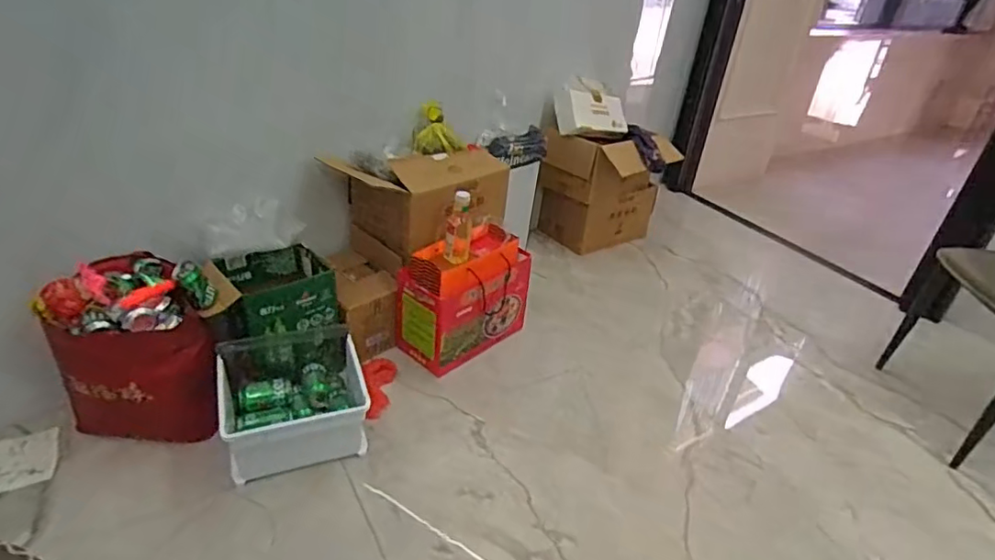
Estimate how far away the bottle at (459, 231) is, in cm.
159.7
